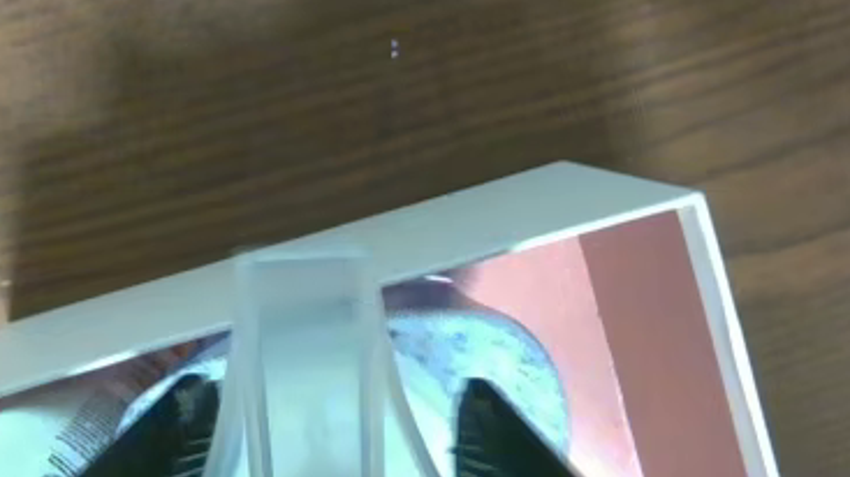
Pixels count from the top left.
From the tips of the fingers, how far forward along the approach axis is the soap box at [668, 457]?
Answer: 94mm.
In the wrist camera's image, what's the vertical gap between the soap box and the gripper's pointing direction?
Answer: Down by 100mm.
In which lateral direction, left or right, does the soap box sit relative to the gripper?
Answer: Right.
